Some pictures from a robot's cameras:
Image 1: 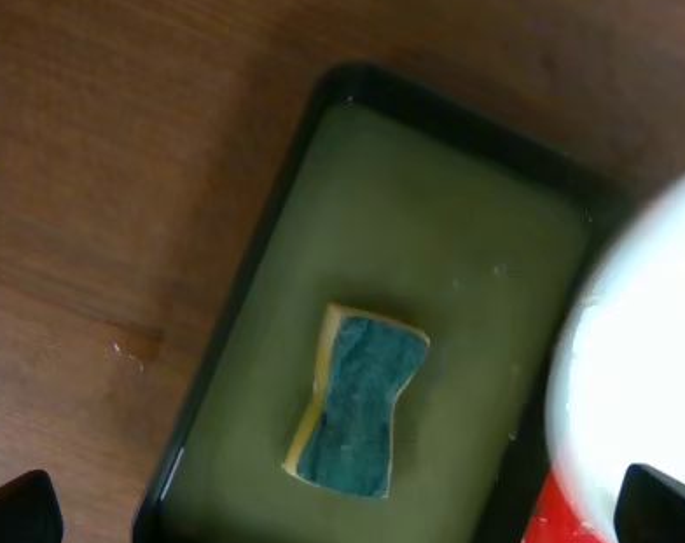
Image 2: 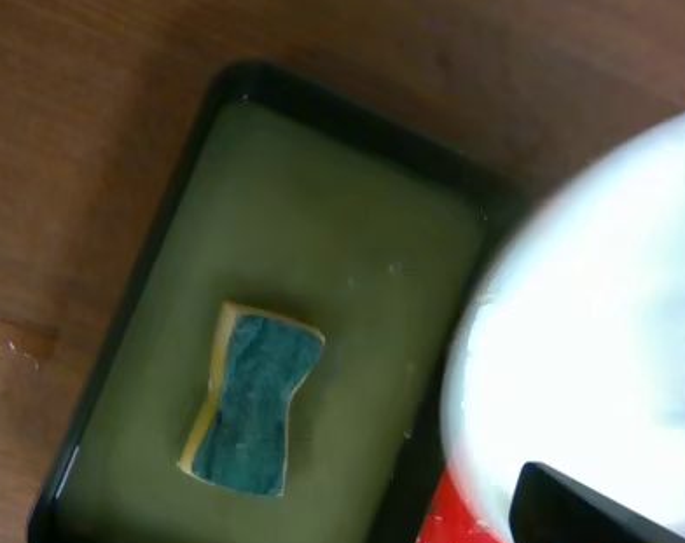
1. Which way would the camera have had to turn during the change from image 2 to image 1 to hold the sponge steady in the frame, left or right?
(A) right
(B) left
A
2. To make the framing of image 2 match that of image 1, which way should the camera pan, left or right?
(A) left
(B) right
A
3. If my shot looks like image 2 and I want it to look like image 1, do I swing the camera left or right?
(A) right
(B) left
B
